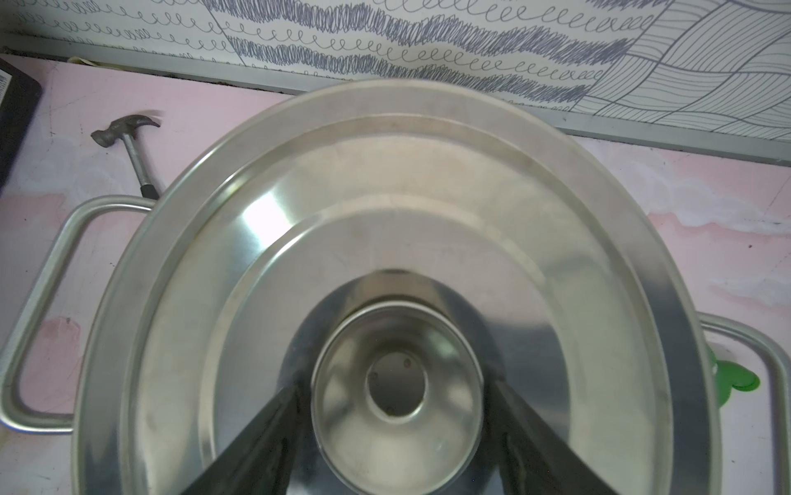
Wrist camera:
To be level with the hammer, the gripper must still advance 26.9 cm.
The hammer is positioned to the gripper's left.
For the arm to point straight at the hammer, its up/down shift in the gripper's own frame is 5.5 cm up.
